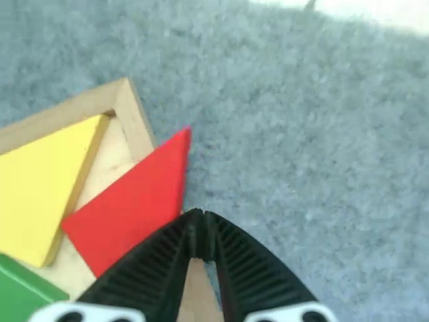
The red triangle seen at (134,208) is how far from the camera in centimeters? 12 cm from the camera.
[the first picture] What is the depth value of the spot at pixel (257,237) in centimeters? 13 cm or so.
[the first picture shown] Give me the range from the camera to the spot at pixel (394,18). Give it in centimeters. Somewhere near 12 cm.
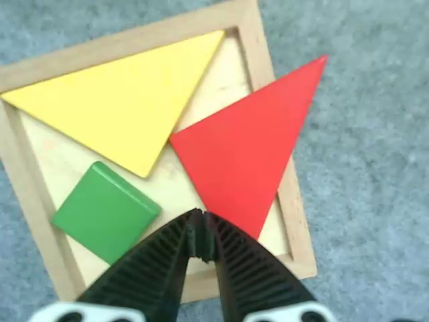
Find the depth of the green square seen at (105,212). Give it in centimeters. Depth: 13 cm.
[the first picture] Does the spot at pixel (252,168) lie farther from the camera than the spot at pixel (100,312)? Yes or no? Yes
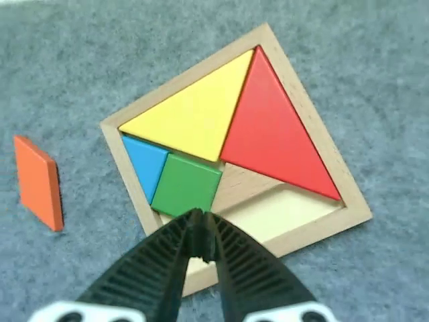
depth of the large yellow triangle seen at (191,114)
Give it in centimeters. Depth: 18 cm.
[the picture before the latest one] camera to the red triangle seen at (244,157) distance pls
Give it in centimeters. I'd say 12 cm.
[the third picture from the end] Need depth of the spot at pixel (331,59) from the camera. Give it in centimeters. Maybe 12 cm.
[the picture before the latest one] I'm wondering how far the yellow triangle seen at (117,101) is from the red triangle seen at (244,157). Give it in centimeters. Straight line: 6 cm.
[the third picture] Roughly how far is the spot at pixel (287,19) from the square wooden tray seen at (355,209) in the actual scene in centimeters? I'd say 11 cm.
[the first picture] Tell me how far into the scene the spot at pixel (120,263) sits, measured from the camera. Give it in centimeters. About 9 cm from the camera.
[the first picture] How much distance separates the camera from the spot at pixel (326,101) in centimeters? I'd estimate 13 cm.
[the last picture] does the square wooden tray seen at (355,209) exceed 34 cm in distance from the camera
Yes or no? No
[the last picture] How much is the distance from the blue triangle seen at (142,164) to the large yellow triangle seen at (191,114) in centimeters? Looks like 4 cm.
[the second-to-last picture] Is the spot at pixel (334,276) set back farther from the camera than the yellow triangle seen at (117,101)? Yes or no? Yes
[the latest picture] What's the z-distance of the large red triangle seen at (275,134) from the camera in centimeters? That's 16 cm.
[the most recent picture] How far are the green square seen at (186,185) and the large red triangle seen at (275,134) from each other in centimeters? I get 6 cm.
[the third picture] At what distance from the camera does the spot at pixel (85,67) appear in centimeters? That's 21 cm.
